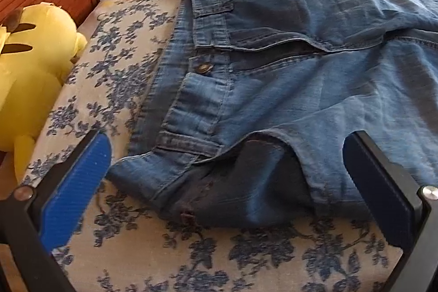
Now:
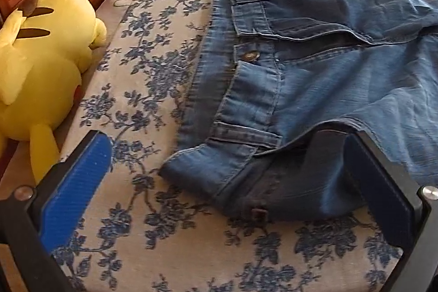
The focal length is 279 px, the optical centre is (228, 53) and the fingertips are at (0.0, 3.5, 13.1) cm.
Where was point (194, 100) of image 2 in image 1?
[146, 110]
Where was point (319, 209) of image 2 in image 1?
[246, 217]
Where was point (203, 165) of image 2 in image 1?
[144, 171]
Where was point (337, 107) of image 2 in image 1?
[283, 117]
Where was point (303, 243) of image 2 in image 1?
[238, 250]
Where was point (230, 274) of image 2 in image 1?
[165, 274]
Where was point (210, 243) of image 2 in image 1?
[149, 244]
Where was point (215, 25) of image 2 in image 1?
[176, 39]
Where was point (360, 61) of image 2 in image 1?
[314, 69]
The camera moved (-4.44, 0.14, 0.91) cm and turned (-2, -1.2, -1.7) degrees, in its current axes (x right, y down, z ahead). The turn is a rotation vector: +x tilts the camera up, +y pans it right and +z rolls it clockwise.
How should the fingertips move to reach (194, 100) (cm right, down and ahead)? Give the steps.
In image 1: (146, 110)
Lens distortion: too large to triangulate
Depth by eye ≈ 25.7 cm
Right of the camera = (x − centre x) × depth ÷ focal length = (194 − 228) × 25.7 ÷ 279 = -3.1 cm
Down from the camera = (y − centre y) × depth ÷ focal length = (100 − 53) × 25.7 ÷ 279 = 4.3 cm
Offset = (right, down, depth) − fingertips = (-3.1, 4.3, 25.7) − (0.0, 3.5, 13.1) = (-3.1, 0.8, 12.6) cm
Between the fingers? no
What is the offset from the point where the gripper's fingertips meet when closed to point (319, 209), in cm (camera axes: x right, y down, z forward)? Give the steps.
In image 1: (246, 217)
Lens distortion: too large to triangulate
Depth by eye ≈ 14.5 cm
Right of the camera ≈ 5.5 cm
Down from the camera ≈ 9.5 cm
Offset = (right, down, depth) − fingertips = (5.5, 9.5, 14.5) − (0.0, 3.5, 13.1) = (5.5, 6.0, 1.4) cm
Between the fingers? no
